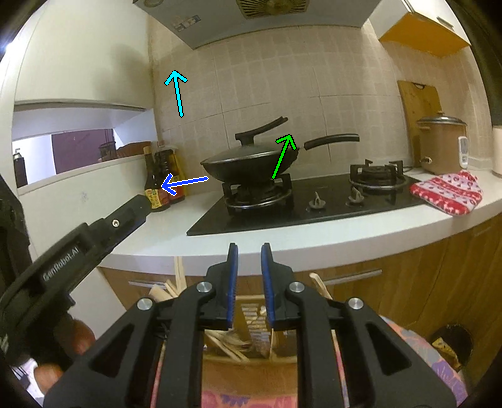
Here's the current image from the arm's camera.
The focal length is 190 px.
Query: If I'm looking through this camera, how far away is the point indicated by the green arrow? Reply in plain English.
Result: The z-distance from the camera to the point indicated by the green arrow is 80.9 cm.
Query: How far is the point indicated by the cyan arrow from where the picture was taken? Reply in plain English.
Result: The depth of the point indicated by the cyan arrow is 77.3 cm.
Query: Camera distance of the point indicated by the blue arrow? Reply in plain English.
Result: Seen from the camera, the point indicated by the blue arrow lies at a depth of 73.6 cm.
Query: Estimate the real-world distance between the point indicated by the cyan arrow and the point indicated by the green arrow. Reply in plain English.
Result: The distance from the point indicated by the cyan arrow to the point indicated by the green arrow is 69.0 cm.
